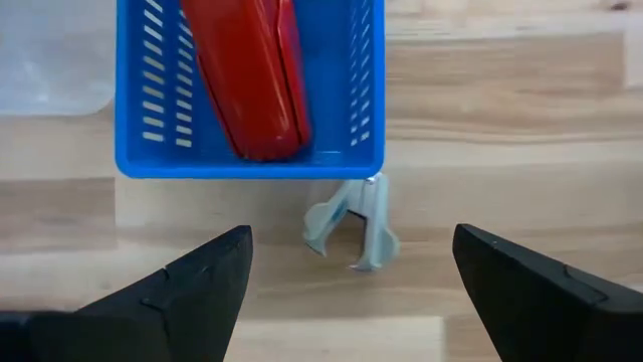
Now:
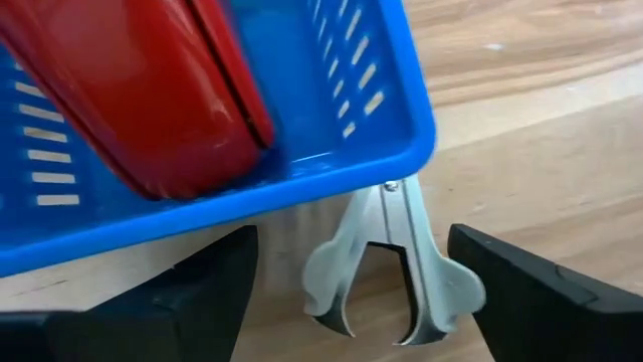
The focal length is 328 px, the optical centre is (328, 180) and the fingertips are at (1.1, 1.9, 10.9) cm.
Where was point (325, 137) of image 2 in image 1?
[340, 142]
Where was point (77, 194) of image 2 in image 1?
[191, 141]
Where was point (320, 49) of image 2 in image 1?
[350, 88]
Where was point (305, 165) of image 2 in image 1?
[323, 157]
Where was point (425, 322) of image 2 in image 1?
[366, 259]
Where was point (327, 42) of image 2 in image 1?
[352, 89]
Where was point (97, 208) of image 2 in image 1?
[198, 151]
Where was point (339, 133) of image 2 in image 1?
[348, 142]
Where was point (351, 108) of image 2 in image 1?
[356, 131]
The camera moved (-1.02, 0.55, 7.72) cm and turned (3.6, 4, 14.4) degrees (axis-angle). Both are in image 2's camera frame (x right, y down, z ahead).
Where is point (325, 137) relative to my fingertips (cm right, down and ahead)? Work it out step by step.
Same point in image 1: (340, 142)
Lens distortion: small
Corrected for the turn = (340, 142) rotated by (-3.6, -4, -14.4) degrees = (310, 164)
Disparity in y = 164 - 137 = 27 px
Pixels from centre = 164 - 180 = -16 px
Depth = (focal length * move down - pixels from centre * move ahead) / disparity = (328 * 0.55 - (-16) * 7.72) / 27 = (180.4 - (-123.52)) / 27 = 303.92 / 27 = 11.3 cm
Right of the camera = (x - centre x) * depth / focal length = (325 - 328) * 11.3 / 328 = -0.1 cm
Down from the camera = (y - centre y) * depth / focal length = (137 - 180) * 11.3 / 328 = -1.5 cm
Offset = (right, down, depth) - fingertips = (-0.1, -1.5, 11.3) - (1.1, 1.9, 10.9) = (-1.2, -3.4, 0.4) cm
If I closed now, would that point be between the fingertips? no
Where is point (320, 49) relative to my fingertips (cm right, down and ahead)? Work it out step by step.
Same point in image 1: (350, 88)
Lens distortion: small
Corrected for the turn = (350, 88) rotated by (-3.6, -4, -14.4) degrees = (306, 110)
Disparity in y = 110 - 49 = 61 px
Pixels from centre = 110 - 180 = -70 px
Depth = (focal length * move down - pixels from centre * move ahead) / disparity = (328 * 0.55 - (-70) * 7.72) / 61 = (180.4 - (-540.4)) / 61 = 720.8 / 61 = 11.8 cm
Right of the camera = (x - centre x) * depth / focal length = (320 - 328) * 11.8 / 328 = -0.3 cm
Down from the camera = (y - centre y) * depth / focal length = (49 - 180) * 11.8 / 328 = -4.7 cm
Offset = (right, down, depth) - fingertips = (-0.3, -4.7, 11.8) - (1.1, 1.9, 10.9) = (-1.4, -6.6, 0.9) cm
If I closed now, would that point be between the fingertips? no
